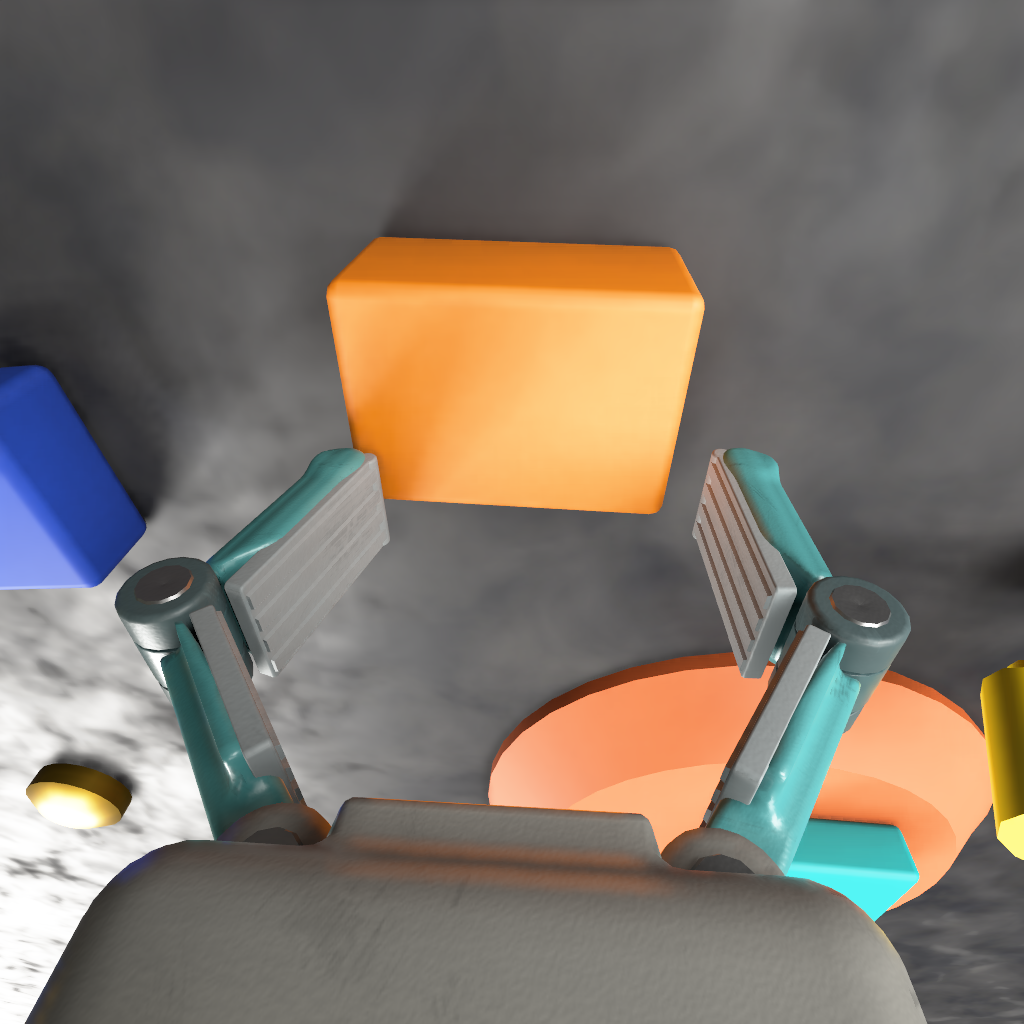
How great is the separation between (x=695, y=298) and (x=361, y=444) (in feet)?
0.239

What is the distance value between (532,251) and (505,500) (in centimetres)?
5.4

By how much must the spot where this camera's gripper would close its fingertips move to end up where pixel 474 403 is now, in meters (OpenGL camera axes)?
(-0.010, 0.019, 0.016)

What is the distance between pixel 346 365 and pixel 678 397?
0.066 m

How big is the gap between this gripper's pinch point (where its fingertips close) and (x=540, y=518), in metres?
0.047

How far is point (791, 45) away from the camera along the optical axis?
4.32 inches

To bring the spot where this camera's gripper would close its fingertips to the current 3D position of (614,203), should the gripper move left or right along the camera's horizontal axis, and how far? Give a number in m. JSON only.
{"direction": "right", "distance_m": 0.019}

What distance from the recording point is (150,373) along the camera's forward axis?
0.532ft

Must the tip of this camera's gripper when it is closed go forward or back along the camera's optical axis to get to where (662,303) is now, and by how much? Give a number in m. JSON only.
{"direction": "back", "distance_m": 0.031}

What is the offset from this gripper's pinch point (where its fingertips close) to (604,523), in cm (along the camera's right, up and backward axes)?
(2.6, -0.7, -4.6)

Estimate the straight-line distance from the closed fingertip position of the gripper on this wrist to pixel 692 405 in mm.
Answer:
55

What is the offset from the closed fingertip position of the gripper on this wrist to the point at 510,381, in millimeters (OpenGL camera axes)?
(-3, 23, 20)

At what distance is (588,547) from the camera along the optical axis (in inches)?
7.44

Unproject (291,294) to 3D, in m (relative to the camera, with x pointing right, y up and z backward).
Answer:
(-0.054, 0.053, -0.146)

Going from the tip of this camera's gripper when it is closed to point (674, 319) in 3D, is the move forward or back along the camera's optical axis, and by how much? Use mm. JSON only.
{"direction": "back", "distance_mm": 30}

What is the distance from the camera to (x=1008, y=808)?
0.117 metres

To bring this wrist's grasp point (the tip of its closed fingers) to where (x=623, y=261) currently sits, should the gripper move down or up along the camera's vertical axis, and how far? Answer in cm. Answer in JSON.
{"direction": "up", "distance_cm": 4.8}

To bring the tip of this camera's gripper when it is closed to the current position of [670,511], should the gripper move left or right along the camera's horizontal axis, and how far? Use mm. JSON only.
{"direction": "right", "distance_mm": 45}

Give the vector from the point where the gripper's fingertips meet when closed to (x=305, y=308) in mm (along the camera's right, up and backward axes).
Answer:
(-54, 48, -11)

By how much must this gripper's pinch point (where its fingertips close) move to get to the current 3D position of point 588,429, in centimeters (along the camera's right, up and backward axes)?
(1.3, 1.4, 1.5)
